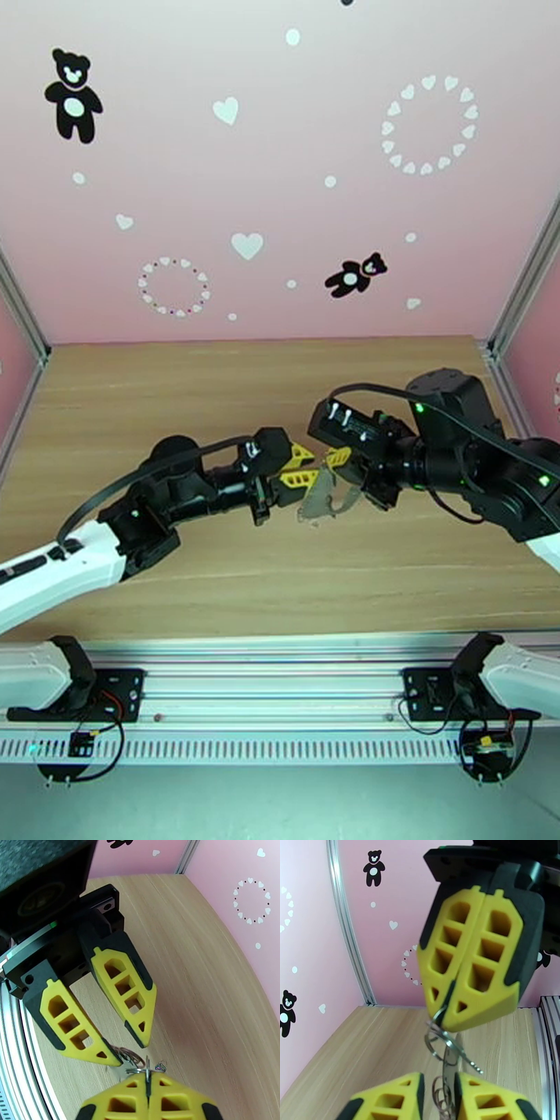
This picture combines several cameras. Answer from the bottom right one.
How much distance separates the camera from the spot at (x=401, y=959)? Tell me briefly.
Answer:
The distance from the camera to the spot at (x=401, y=959) is 750 millimetres.
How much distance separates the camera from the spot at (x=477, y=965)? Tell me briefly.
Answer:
The distance from the camera to the spot at (x=477, y=965) is 79 millimetres.
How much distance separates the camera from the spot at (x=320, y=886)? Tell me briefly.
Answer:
The distance from the camera to the spot at (x=320, y=886) is 620 millimetres.
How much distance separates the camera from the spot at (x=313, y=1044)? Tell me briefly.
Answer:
The distance from the camera to the spot at (x=313, y=1044) is 585 millimetres.
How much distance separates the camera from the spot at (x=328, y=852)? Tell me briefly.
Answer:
The distance from the camera to the spot at (x=328, y=852) is 610 millimetres.
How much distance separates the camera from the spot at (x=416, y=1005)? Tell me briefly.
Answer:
The distance from the camera to the spot at (x=416, y=1005) is 825 millimetres.
